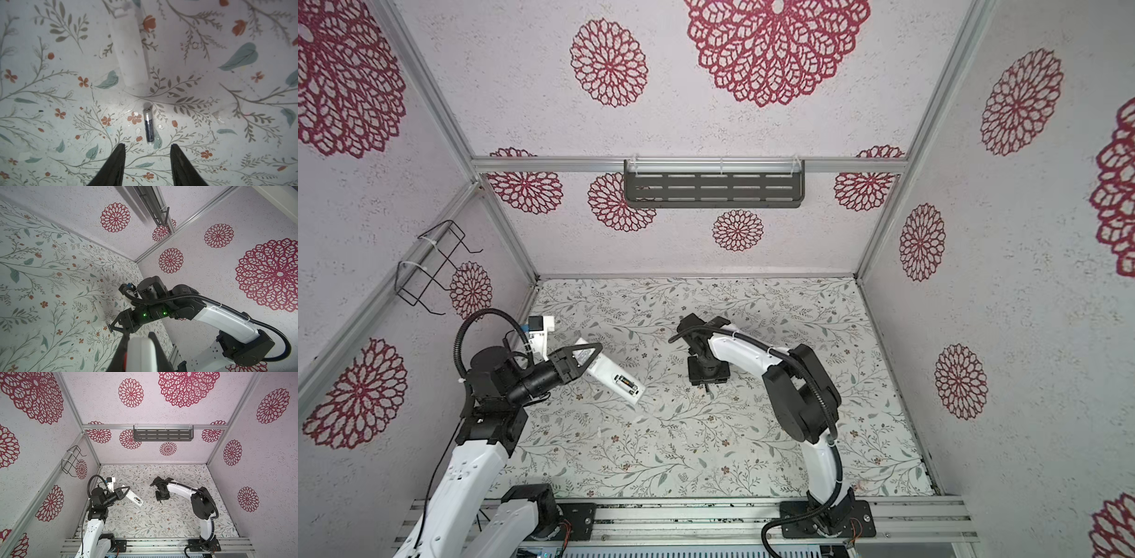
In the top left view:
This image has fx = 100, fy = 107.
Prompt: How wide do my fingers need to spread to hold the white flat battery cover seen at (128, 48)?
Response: ~2.5 centimetres

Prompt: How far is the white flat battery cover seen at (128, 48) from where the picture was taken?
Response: ~9.3 centimetres

